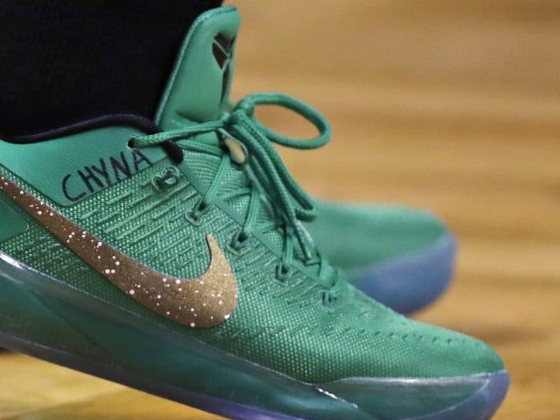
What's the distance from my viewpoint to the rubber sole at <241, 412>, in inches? 24.7
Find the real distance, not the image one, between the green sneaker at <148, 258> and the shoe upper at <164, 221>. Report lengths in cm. 1.7
